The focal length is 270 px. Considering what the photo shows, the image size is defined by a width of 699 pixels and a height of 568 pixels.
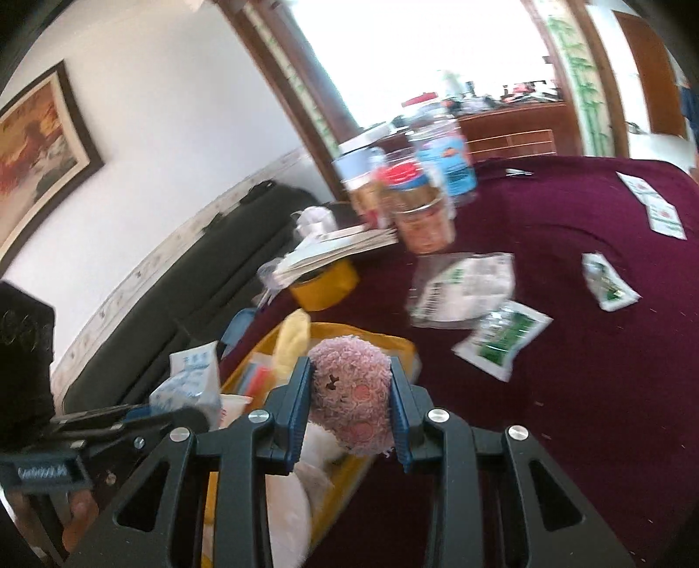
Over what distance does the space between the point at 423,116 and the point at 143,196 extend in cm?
137.6

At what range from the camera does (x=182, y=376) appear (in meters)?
0.14

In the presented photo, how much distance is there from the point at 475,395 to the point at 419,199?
26.3 centimetres

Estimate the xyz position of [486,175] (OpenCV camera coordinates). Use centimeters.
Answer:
(31.8, -27.3, 51.6)

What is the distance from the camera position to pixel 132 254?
40.67 inches

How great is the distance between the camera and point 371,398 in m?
0.10

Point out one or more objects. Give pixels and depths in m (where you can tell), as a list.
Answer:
- pink fuzzy plush (350, 384): 0.102 m
- dark sofa (195, 271): 1.132 m
- yellow tape roll (324, 284): 0.402 m
- maroon tablecloth (590, 394)
- clear bag (463, 284)

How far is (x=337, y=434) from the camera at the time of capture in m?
0.10

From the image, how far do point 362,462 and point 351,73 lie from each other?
176.1cm

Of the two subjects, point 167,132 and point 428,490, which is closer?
point 428,490

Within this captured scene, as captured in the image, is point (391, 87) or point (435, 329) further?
point (391, 87)

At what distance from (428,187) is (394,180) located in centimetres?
5.0

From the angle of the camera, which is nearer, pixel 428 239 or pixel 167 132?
pixel 428 239

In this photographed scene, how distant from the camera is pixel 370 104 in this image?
4.256 ft

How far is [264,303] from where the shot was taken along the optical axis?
3.926 ft

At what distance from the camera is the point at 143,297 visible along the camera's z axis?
3.429ft

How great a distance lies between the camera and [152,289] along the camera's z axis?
1046 mm

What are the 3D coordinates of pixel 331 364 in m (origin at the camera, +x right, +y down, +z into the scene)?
(-0.007, 0.030, 0.111)
